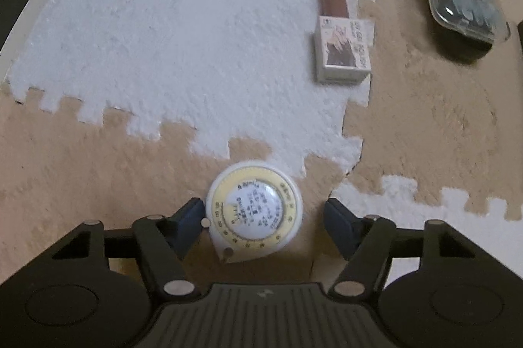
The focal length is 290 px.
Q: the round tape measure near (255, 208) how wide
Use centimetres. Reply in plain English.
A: Looks like 5.2 cm.
